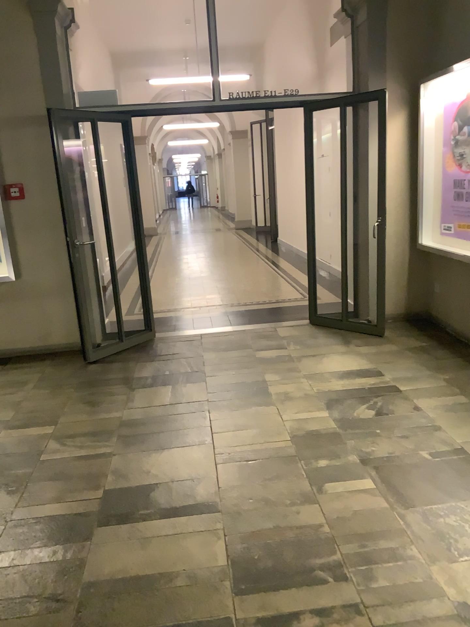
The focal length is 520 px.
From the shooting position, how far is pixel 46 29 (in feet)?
14.3

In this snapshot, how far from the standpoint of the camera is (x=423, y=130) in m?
4.60

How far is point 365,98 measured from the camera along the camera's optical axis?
484 centimetres

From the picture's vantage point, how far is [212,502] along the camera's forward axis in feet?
8.13

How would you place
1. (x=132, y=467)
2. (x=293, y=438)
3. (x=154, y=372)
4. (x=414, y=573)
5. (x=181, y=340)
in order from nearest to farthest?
(x=414, y=573) < (x=132, y=467) < (x=293, y=438) < (x=154, y=372) < (x=181, y=340)

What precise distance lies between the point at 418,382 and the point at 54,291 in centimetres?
326

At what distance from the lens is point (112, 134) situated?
181 inches

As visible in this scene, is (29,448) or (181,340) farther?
(181,340)

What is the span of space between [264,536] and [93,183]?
3345mm

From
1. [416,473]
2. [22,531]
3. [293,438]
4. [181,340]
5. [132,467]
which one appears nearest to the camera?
[22,531]

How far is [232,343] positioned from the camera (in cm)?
482

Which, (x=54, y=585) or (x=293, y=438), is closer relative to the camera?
(x=54, y=585)

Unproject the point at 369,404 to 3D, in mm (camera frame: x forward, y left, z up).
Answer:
(3412, -888, -638)

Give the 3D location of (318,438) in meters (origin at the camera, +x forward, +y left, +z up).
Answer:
(3.01, -0.49, -0.76)

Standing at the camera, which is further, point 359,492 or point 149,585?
point 359,492

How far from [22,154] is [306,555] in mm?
3994

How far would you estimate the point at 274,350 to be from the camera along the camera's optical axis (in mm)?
4574

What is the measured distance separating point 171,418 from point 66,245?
1.97m

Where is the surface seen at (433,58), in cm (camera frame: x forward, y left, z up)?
(450, -172, 214)

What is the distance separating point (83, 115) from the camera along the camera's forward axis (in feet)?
14.2

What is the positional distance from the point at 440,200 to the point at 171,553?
148 inches

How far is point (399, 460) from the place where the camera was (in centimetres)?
272

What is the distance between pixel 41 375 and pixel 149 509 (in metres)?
2.29
